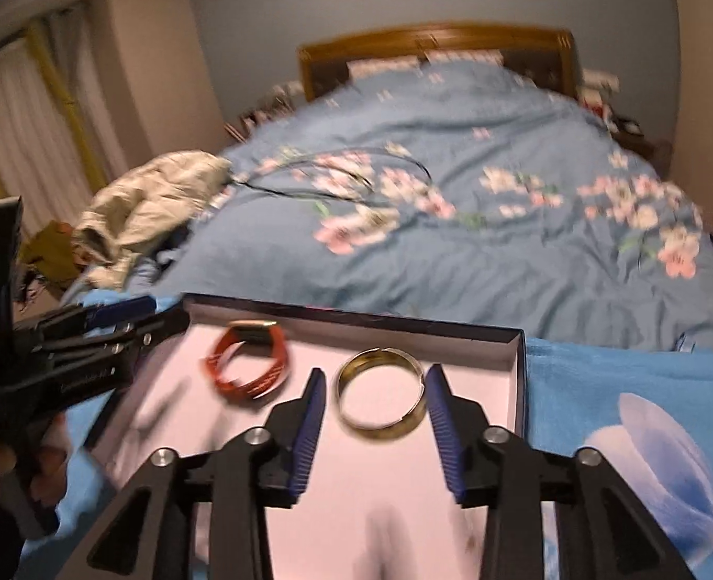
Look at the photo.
pixel x=627, y=149 camera range: 118 cm.
the beige garment seen at x=148, y=197 depth value: 74 cm.
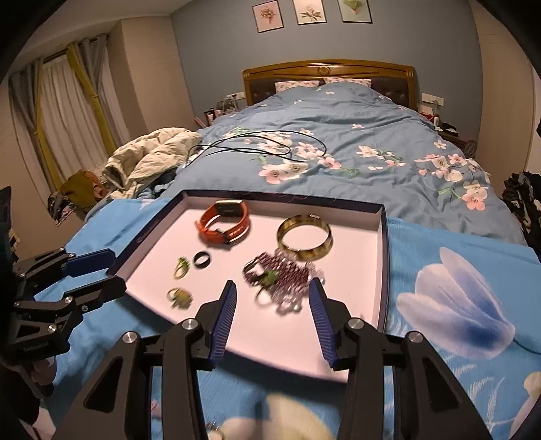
the shallow white tray seen at x=355, y=305 camera range: 17 cm.
pixel x=275, y=344 depth value: 15 cm.
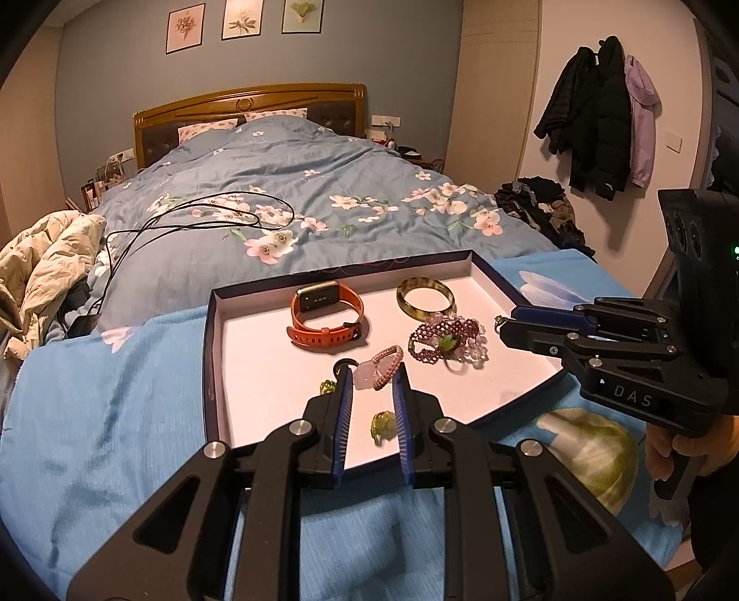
the tray seen at x=259, y=370 camera range: 21 cm.
pixel x=416, y=188 depth value: 91 cm.
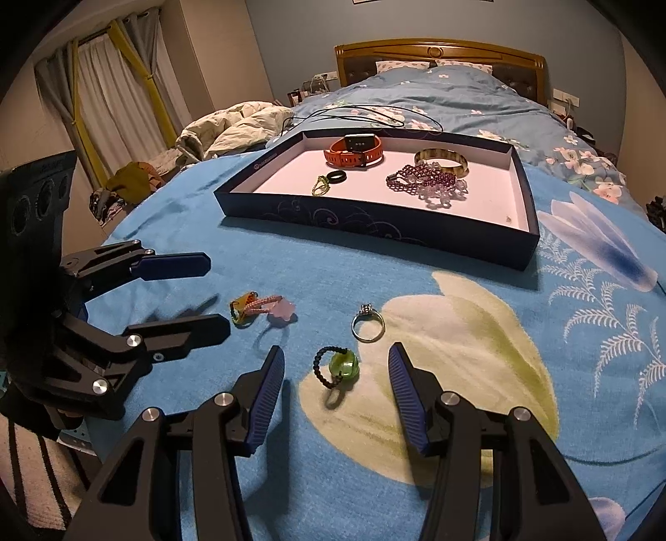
the dark blue tray seen at x=375, y=221 camera range: 18 cm.
pixel x=343, y=120 depth value: 58 cm.
